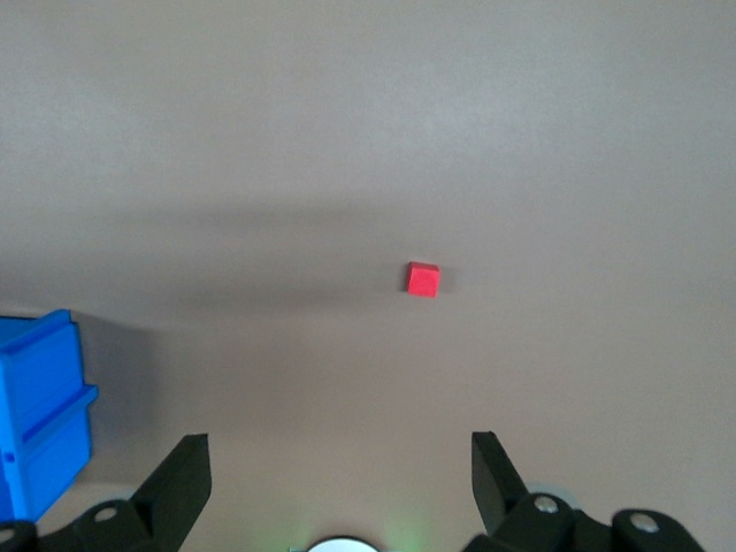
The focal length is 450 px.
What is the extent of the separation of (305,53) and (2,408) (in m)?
0.53

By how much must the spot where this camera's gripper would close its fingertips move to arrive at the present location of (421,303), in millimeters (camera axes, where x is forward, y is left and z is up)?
(437, -79, 26)

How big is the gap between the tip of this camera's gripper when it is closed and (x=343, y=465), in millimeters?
559

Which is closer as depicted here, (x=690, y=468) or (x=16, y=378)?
(x=16, y=378)

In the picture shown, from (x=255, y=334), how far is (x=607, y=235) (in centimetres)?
48.6

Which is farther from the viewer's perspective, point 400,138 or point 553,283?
point 553,283

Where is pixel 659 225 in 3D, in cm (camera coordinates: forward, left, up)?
(56.0, -36.6, 6.6)

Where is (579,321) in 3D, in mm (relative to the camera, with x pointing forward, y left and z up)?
(598, -281, -59)

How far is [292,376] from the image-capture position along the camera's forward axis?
0.64 m

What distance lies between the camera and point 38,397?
0.55m

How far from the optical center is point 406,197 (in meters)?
0.56

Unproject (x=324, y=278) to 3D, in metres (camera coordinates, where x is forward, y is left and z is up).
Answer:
(0.597, 0.062, -0.001)

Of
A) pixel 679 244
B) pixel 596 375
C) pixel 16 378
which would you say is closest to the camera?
pixel 16 378

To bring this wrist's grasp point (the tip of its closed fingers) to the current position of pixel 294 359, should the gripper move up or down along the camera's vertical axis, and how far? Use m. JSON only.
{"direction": "down", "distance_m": 0.056}

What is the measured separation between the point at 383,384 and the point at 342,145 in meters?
0.33

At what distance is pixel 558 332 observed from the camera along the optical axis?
0.60m

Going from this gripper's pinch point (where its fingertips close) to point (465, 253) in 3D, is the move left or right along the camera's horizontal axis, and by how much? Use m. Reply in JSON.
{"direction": "right", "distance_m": 0.134}

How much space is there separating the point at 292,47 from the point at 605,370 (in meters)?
0.59

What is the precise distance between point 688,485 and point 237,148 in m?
0.80

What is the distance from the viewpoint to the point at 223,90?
1.766 feet

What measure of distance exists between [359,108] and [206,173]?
210 millimetres

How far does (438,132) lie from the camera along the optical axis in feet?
1.78

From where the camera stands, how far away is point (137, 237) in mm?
593

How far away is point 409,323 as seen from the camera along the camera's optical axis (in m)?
0.61

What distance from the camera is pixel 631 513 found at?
98 mm

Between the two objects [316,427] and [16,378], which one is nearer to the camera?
[16,378]

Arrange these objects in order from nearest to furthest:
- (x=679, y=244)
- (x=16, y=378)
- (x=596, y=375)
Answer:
(x=16, y=378)
(x=679, y=244)
(x=596, y=375)
